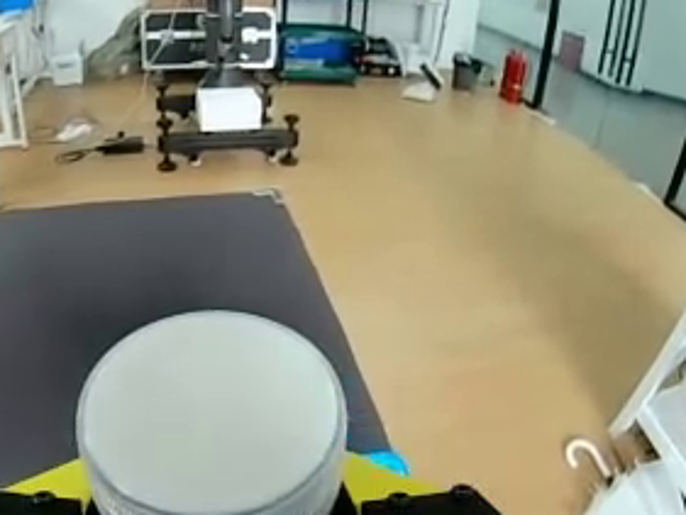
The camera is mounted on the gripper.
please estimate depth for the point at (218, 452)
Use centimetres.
7.0
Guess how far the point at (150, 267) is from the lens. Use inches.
20.2
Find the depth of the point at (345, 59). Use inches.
154.0
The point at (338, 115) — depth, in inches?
124.8
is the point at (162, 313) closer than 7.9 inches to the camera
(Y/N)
N.
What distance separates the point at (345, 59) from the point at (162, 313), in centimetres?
381.7
